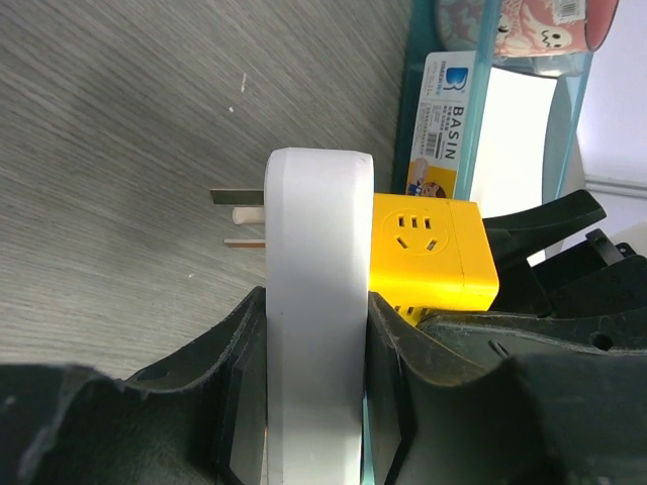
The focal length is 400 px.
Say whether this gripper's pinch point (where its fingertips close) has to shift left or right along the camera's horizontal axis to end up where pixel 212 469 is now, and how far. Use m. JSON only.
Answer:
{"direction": "left", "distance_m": 0.017}

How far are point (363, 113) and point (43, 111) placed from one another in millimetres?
213

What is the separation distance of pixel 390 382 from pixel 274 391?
46 millimetres

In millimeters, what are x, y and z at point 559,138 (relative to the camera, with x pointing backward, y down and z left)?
(-444, -120, -266)

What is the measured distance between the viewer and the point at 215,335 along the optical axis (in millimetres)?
93

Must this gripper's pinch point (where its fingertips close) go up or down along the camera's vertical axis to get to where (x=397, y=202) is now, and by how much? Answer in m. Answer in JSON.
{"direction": "up", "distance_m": 0.039}

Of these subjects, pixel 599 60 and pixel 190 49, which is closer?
pixel 190 49

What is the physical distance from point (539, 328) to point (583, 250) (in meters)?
0.097

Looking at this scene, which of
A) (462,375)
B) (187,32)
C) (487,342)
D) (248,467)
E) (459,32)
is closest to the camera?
(462,375)

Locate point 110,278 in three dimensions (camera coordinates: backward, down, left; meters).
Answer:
(-0.207, 0.018, 0.112)

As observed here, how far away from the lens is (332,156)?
11.2cm

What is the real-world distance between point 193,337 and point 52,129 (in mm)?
141

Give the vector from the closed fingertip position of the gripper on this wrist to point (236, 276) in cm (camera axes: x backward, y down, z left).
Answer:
(-11.5, 0.3, 5.6)

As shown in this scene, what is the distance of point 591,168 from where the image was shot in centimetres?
86.6

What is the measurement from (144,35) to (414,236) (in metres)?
0.161

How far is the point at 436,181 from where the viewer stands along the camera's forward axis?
31.3 centimetres

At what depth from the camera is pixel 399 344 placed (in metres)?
0.088

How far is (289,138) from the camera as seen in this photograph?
0.267m

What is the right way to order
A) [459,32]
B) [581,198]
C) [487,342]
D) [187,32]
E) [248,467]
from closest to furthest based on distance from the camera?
[248,467] → [487,342] → [187,32] → [581,198] → [459,32]

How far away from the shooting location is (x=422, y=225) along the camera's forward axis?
0.620 ft

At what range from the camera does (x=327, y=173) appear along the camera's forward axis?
0.357 feet

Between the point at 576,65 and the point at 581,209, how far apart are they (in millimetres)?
255

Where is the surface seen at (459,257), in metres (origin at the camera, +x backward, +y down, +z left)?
(-0.175, 0.005, -0.060)

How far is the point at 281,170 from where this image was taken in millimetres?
108

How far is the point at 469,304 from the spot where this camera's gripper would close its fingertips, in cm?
7.2

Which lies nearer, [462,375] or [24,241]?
[462,375]

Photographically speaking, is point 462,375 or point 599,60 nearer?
point 462,375
